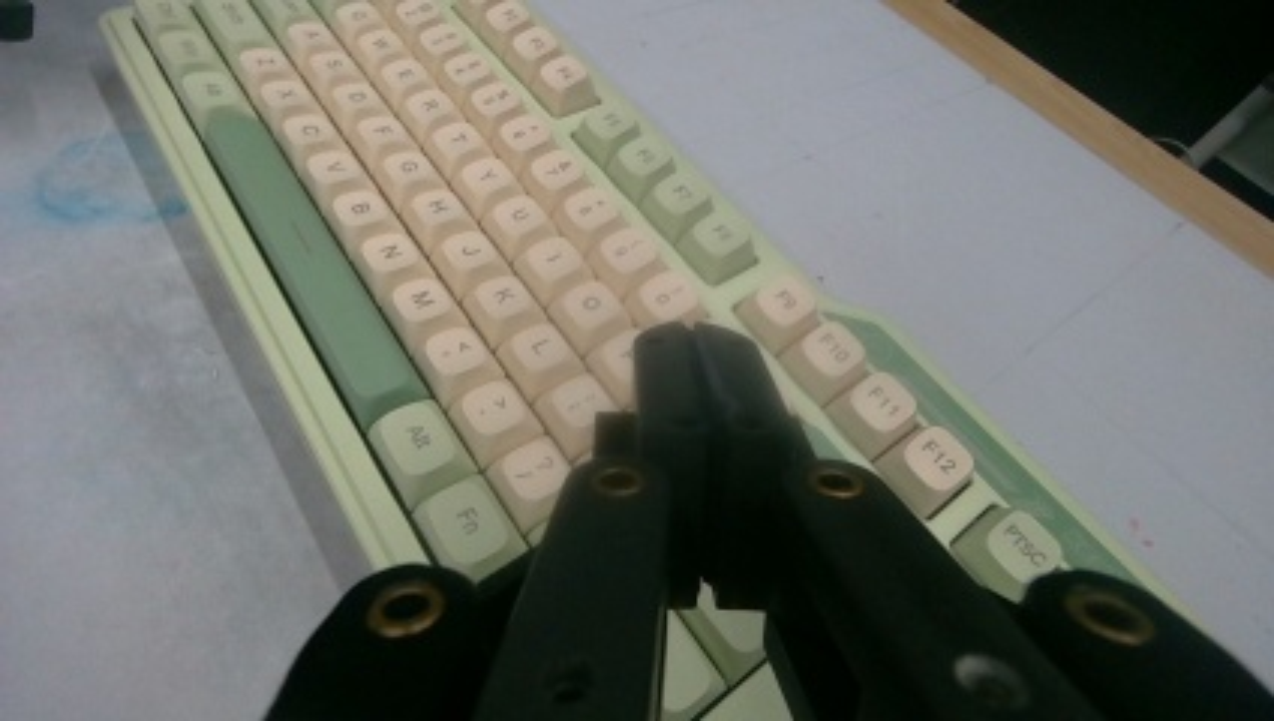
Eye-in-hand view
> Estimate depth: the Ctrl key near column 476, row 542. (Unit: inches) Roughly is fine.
About 5 inches
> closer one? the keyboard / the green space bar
The green space bar
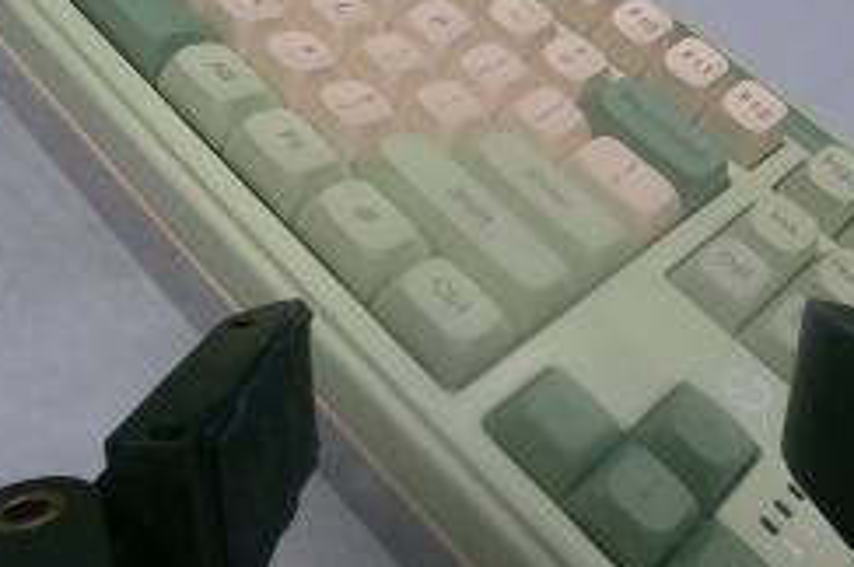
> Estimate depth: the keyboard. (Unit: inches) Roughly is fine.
About 7 inches
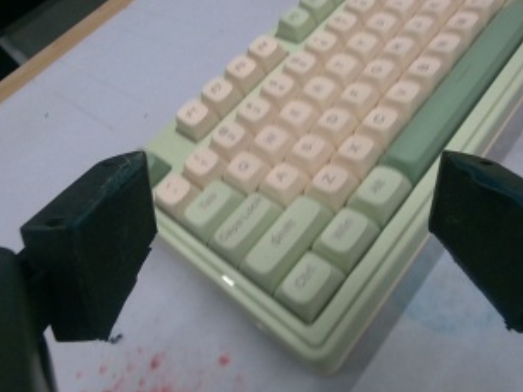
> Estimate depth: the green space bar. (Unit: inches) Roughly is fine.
About 6 inches
